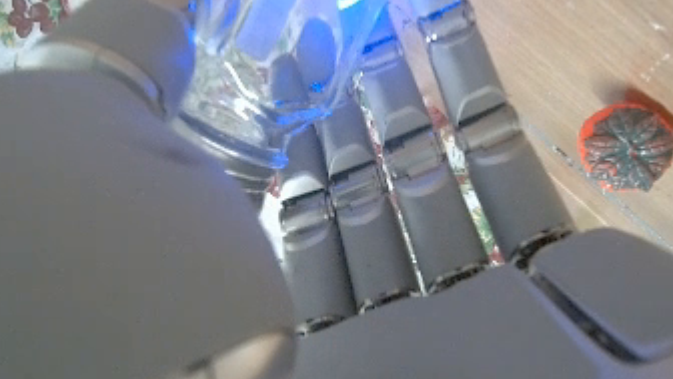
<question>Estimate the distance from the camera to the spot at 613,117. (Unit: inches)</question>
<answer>Around 8.1 inches.</answer>
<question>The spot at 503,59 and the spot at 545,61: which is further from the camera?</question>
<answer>The spot at 503,59.</answer>
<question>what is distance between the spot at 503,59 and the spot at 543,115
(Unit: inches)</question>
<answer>Around 2.4 inches.</answer>
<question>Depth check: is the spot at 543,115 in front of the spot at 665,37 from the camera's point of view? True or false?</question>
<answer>False.</answer>
